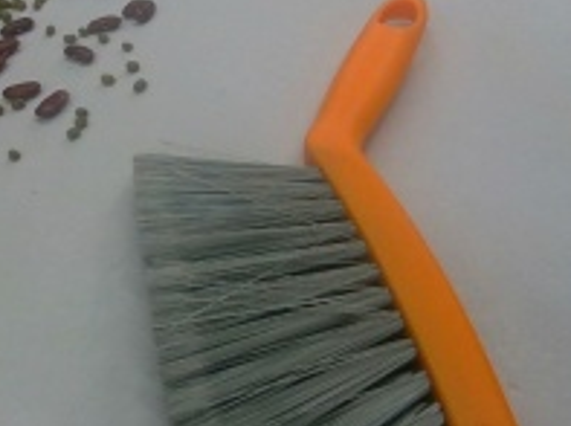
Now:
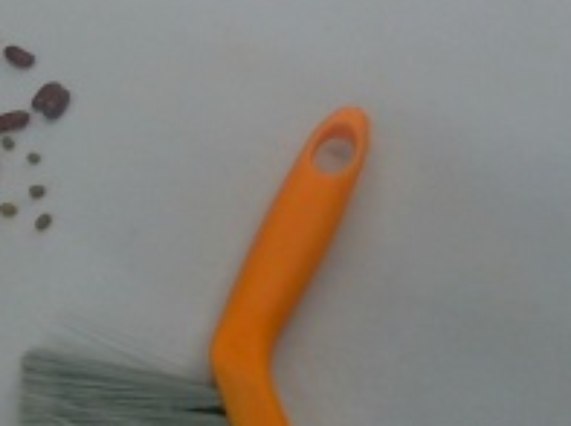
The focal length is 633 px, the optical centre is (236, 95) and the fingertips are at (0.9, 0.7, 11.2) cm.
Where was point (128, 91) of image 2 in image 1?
[207, 1]
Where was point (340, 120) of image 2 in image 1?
out of view
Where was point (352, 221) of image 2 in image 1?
[421, 73]
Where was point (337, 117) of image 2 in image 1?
out of view
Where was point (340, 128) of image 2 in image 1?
[402, 3]
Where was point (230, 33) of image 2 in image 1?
out of view
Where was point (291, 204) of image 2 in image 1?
[366, 46]
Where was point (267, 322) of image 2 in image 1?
[359, 124]
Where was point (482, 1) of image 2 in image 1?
out of view
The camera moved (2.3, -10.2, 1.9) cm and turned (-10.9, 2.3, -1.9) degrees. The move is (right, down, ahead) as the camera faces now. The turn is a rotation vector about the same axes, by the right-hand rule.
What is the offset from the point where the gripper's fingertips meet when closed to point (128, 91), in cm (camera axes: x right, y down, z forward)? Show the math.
Match in image 1: (207, 1)
Lens distortion: small
Corrected for the turn = (207, 1) rotated by (10.9, -2.3, 1.9) degrees = (185, -129)
Parallax in y = -129 - 91 = -220 px
Pixels from centre = -129 - 95 = -224 px
Depth = (focal length * move down - pixels from centre * move ahead) / parallax = (633 * (-10.2) - (-224) * 1.9) / (-220) = (-6456.6 - (-425.6)) / (-220) = -6031 / (-220) = 27.4 cm
Right of the camera = (x - centre x) * depth / focal length = (128 - 236) * 27.4 / 633 = -4.7 cm
Down from the camera = (y - centre y) * depth / focal length = (91 - 95) * 27.4 / 633 = -0.2 cm
From the fingertips = (right, down, depth) - fingertips = (-4.7, -0.2, 27.4) - (0.9, 0.7, 11.2) = (-5.6, -0.9, 16.2) cm
If I closed now, would that point be between the fingertips? no
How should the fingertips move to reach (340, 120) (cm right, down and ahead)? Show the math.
Match in image 1: out of view, so can't triangulate
Estimated depth: about 25.0 cm
Right of the camera = (x - centre x) * depth / focal length = (340 - 236) * 25.0 / 633 = 4.1 cm
Down from the camera = (y - centre y) * depth / focal length = (120 - 95) * 25.0 / 633 = 1.0 cm
From the fingertips = (right, down, depth) - fingertips = (4.1, 1.0, 25.0) - (0.9, 0.7, 11.2) = (3.2, 0.3, 13.8) cm
If I closed now, would that point be between the fingertips? no
